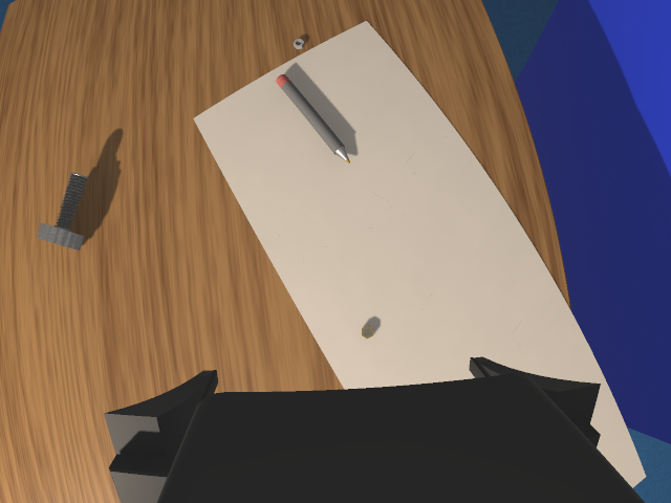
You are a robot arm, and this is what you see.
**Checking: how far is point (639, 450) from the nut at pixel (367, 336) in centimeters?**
134.2 centimetres

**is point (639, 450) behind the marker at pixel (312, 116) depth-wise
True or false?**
true

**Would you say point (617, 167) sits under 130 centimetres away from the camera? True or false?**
true

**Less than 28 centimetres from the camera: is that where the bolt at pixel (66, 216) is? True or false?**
false

